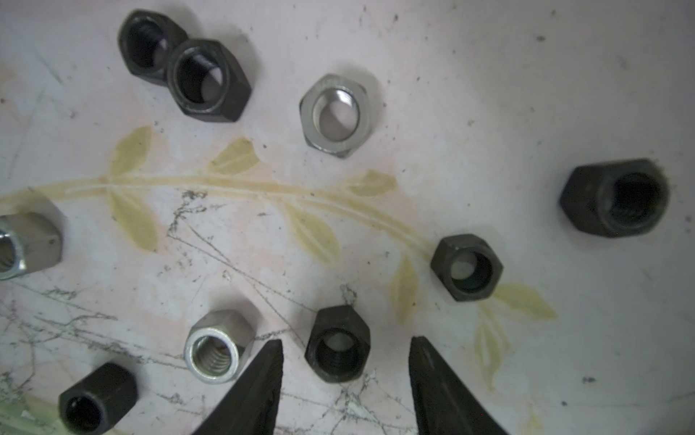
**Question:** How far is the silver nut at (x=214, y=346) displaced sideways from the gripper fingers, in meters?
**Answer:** left by 0.057 meters

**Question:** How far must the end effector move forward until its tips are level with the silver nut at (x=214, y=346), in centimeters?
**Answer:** 0.8 centimeters

